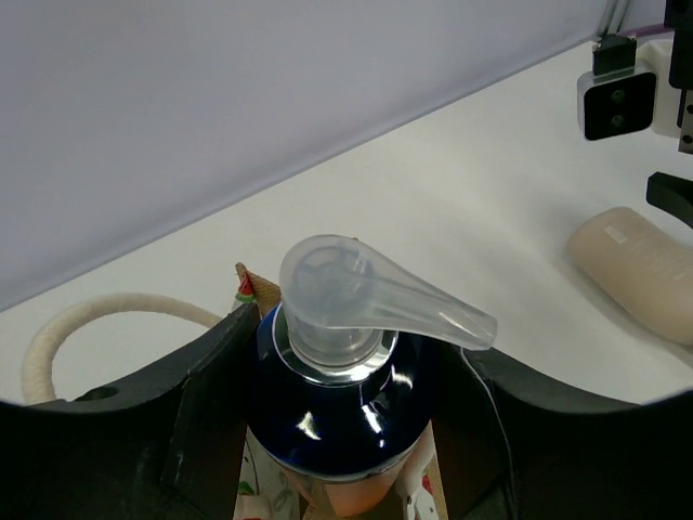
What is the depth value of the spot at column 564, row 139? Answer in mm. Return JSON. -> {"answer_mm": 594}
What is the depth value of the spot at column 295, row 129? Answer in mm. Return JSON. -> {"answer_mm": 602}
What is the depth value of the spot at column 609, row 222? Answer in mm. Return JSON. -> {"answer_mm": 418}
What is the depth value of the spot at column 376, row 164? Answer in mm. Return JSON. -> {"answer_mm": 617}
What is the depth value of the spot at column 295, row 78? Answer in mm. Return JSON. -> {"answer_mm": 551}
